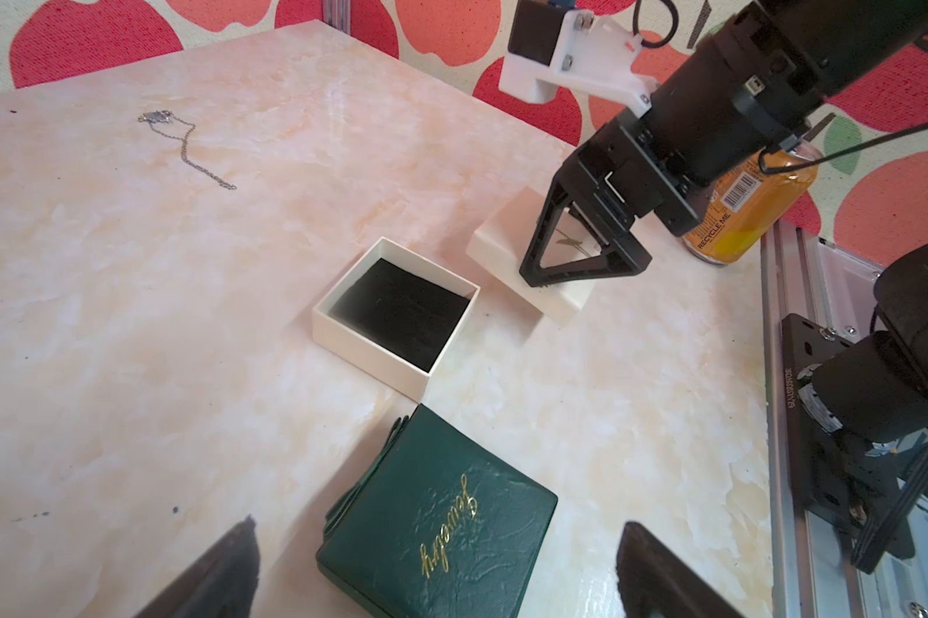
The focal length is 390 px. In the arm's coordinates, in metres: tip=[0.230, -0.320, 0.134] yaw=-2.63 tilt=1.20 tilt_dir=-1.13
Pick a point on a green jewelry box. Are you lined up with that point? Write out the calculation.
Green jewelry box: at (433, 533)
Where the gripper would land if lowered vertically: (400, 597)
Error right in the picture ~ 0.013 m
Error up in the picture ~ 0.024 m
Picture right, in the arm's axes = (cos(yaw), sin(yaw)) = (cos(-2.63), sin(-2.63)) = (-0.872, -0.490)
Picture up, in the arm's axes = (-sin(yaw), cos(yaw)) = (0.490, -0.872)
Move = error right * picture right + error up * picture up = 0.013 * (-0.872, -0.490) + 0.024 * (0.490, -0.872) = (0.000, -0.027) m
Goal = tip + move = (0.230, -0.320) + (0.000, -0.027) = (0.230, -0.347) m
Length of the move = sqrt(0.000**2 + (-0.027)**2) = 0.027 m
Lined up (within 0.02 m)? 0.027 >= 0.02, so no
